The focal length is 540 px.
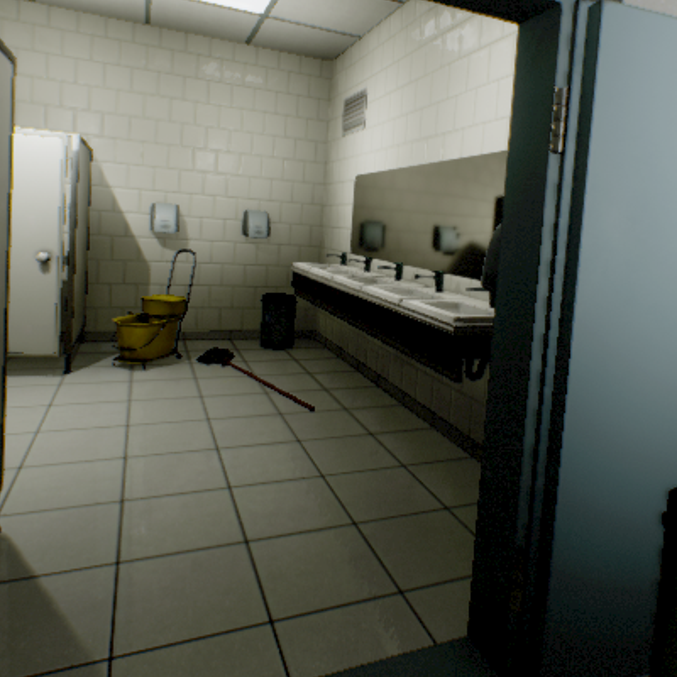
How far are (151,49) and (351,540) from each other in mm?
5218

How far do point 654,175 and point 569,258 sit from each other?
0.35m

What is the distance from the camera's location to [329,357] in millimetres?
5765

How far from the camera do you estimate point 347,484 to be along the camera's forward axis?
307 centimetres

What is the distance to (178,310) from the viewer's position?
17.1ft

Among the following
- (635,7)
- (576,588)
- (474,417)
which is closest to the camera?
(635,7)

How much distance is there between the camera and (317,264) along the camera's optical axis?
5.49 meters

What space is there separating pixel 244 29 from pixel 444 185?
3026mm

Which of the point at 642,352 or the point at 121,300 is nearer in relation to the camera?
the point at 642,352

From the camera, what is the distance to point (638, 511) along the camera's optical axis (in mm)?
1691

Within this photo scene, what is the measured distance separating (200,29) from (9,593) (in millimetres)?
5124

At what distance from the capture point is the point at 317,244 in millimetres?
6451

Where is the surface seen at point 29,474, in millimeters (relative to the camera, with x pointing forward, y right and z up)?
(3051, -1565, -662)

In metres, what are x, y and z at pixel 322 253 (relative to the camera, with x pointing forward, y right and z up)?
(6.39, -0.17, 1.05)

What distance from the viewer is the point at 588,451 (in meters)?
1.59

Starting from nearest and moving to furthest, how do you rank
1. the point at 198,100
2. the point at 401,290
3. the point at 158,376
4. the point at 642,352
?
the point at 642,352
the point at 401,290
the point at 158,376
the point at 198,100

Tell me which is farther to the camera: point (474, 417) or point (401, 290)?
point (401, 290)

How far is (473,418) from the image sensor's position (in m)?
3.49

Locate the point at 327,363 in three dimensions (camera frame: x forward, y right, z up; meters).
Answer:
(5.56, -0.09, -0.20)

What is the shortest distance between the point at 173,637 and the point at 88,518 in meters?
0.90

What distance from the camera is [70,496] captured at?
285 cm

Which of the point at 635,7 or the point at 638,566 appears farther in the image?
the point at 638,566

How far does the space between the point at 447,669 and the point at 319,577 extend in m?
0.63
